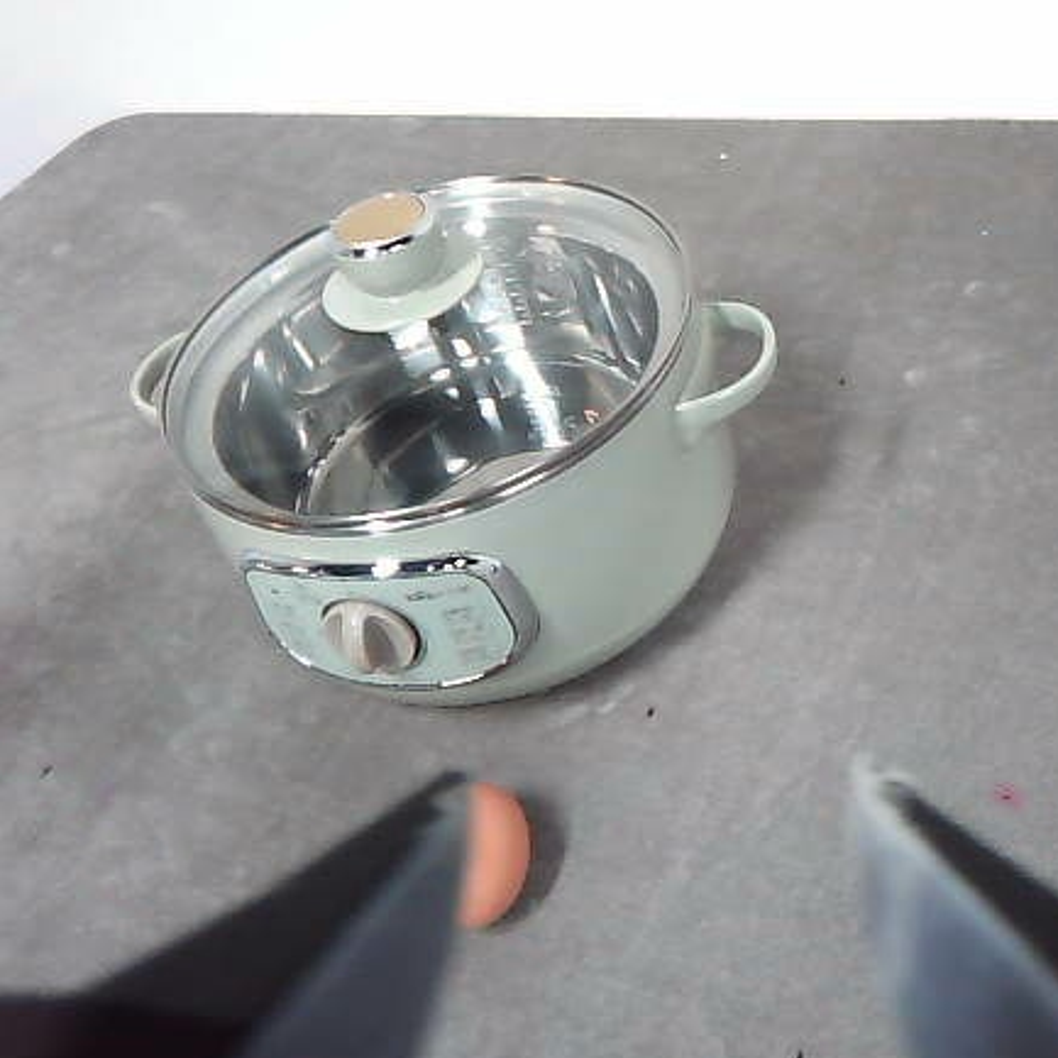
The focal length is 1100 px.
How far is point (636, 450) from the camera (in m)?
0.442
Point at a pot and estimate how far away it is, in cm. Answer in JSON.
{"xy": [443, 426], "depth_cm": 58.1}
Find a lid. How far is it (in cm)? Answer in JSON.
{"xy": [431, 353], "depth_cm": 55.7}
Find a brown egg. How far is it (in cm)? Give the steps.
Pixel: (497, 866)
Edge pixels: (489, 924), (503, 790)
Span in pixels = sqrt((503 - 489)^2 + (924 - 790)^2) = 135 px
Actual span: about 5.2 cm
Depth = focal length * actual span / span in pixels = 1100 * 5.2 / 135 = 42.4 cm
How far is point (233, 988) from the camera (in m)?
0.079
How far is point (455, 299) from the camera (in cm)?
46.2
